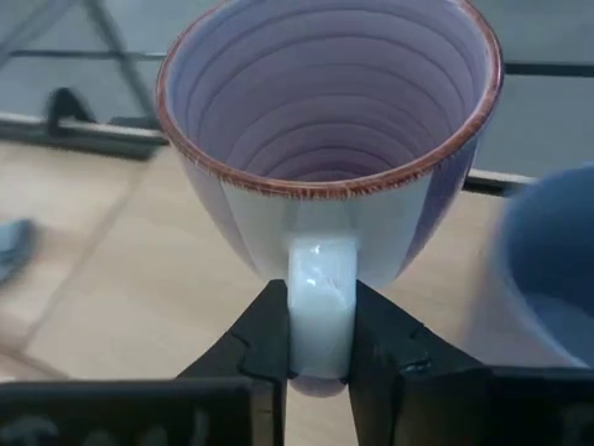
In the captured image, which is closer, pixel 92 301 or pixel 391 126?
pixel 391 126

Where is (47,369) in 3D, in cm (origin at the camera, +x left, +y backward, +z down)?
(15.9, -24.4, 9.4)

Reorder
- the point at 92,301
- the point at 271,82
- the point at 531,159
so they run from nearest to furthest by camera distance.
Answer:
the point at 271,82, the point at 92,301, the point at 531,159

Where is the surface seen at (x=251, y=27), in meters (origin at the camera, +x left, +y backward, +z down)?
(0.014, -0.125, -0.061)

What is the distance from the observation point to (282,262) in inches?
4.26

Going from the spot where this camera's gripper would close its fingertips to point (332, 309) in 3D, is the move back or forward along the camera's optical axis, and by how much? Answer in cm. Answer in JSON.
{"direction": "back", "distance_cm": 2.2}

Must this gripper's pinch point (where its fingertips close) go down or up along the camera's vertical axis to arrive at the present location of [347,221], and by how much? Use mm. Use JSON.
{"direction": "up", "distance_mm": 20}

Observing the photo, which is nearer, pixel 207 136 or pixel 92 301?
pixel 207 136

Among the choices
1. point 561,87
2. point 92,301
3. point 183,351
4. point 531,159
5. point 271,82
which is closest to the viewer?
point 271,82

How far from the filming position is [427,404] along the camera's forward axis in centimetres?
5.3

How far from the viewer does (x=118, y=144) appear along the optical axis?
40.9 centimetres

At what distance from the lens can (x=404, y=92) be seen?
0.132 m

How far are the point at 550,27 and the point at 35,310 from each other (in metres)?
2.163

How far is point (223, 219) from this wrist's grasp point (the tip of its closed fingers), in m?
0.030

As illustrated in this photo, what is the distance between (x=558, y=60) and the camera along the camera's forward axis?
5.458ft

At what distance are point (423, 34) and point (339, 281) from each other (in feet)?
0.254

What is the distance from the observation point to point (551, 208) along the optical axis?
0.521ft

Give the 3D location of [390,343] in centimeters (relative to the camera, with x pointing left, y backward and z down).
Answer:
(-1.6, -7.0, 2.1)

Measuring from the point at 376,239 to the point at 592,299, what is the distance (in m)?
0.151

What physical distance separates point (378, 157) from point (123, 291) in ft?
0.659

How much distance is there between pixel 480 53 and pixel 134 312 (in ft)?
0.785

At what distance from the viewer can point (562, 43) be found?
67.52 inches

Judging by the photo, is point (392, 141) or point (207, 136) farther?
point (392, 141)

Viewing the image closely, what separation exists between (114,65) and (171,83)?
249.6cm

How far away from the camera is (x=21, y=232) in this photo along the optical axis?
0.355 meters

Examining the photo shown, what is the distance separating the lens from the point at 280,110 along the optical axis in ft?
0.475

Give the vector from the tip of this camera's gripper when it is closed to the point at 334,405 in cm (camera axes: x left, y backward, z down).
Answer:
(-1.7, -10.1, 7.6)
